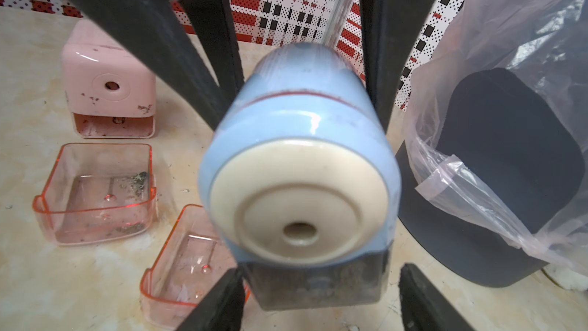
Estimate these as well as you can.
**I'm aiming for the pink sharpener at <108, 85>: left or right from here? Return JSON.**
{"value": "left"}

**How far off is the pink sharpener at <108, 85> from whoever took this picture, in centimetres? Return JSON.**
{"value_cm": 19}

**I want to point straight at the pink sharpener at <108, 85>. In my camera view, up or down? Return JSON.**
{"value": "up"}

